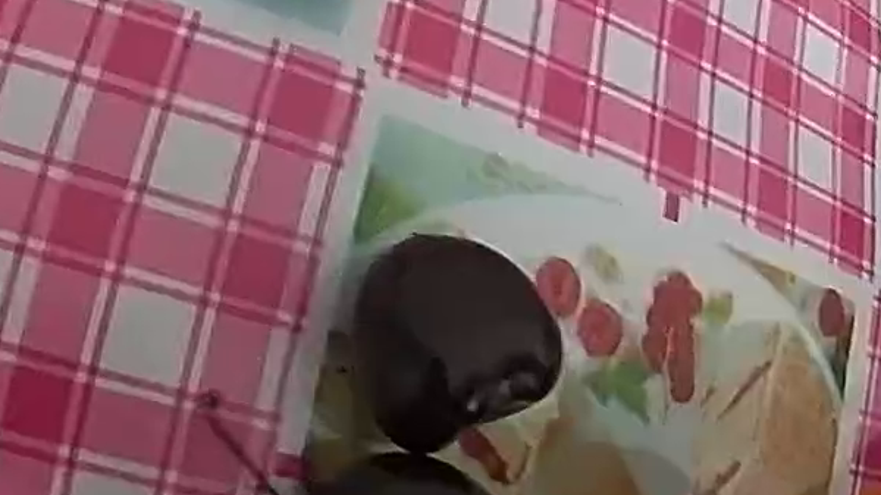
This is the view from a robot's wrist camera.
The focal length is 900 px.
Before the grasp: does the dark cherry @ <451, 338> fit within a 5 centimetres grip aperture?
Yes.

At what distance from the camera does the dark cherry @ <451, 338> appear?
Approximately 11.9 centimetres.

